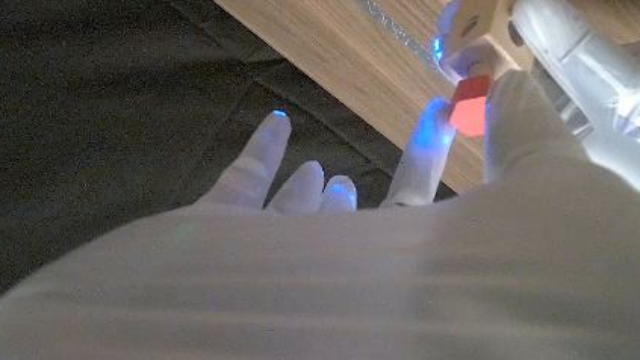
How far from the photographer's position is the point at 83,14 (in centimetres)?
55.2

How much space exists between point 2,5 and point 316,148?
0.488m

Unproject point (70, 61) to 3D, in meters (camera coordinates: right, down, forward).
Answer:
(-0.369, -0.163, 0.546)

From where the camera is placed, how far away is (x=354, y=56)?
1.581ft

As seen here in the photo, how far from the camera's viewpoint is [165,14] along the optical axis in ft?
1.894

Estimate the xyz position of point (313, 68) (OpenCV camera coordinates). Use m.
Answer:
(-0.007, -0.177, 0.587)

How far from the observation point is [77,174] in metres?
0.540

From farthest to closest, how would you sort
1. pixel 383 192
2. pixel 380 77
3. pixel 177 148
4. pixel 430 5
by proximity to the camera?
1. pixel 383 192
2. pixel 177 148
3. pixel 380 77
4. pixel 430 5

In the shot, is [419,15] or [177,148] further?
[177,148]

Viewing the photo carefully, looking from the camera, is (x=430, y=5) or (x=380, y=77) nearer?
(x=430, y=5)

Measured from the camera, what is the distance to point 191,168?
57.8 centimetres

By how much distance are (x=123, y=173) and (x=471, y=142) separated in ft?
1.776

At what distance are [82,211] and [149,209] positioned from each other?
0.283ft

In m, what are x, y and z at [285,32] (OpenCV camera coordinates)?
(-0.052, -0.214, 0.541)

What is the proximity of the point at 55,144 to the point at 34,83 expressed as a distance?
8.5cm

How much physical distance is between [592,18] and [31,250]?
710 millimetres

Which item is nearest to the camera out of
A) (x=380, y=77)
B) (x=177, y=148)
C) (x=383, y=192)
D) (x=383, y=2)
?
(x=383, y=2)

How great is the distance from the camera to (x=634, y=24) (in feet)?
0.758

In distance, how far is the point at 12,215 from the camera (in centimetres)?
51.8

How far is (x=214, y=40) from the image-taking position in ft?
1.944

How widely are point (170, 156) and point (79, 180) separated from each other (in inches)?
4.93

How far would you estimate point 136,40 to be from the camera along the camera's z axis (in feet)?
1.860
